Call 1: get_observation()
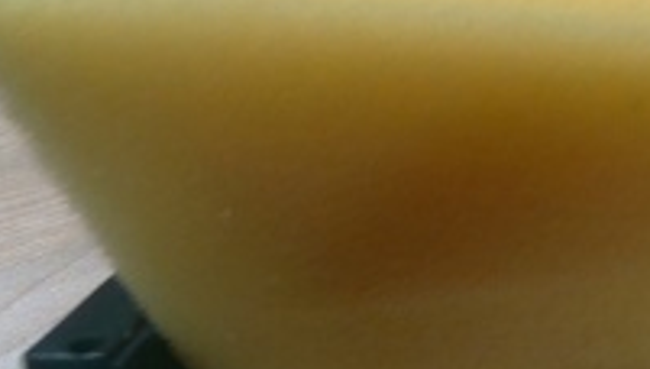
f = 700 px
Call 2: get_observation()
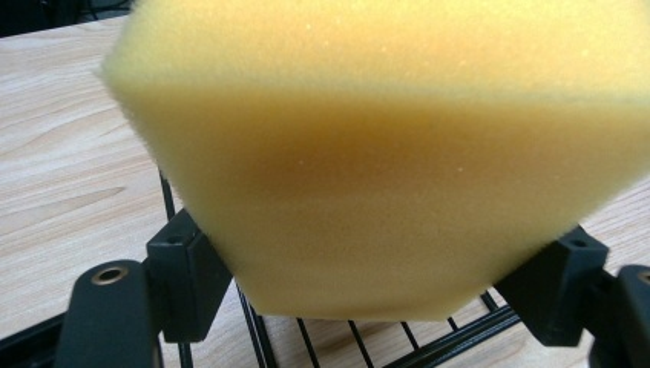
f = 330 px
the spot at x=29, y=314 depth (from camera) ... 15.5cm
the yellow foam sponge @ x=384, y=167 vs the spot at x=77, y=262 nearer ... the yellow foam sponge @ x=384, y=167
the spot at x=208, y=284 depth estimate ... 7.3cm
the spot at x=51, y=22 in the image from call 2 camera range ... 114.8cm
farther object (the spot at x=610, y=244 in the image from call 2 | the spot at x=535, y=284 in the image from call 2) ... the spot at x=610, y=244 in the image from call 2
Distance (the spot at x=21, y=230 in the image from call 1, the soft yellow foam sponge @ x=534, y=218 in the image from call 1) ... 14.8cm
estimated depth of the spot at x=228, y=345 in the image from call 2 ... 15.0cm
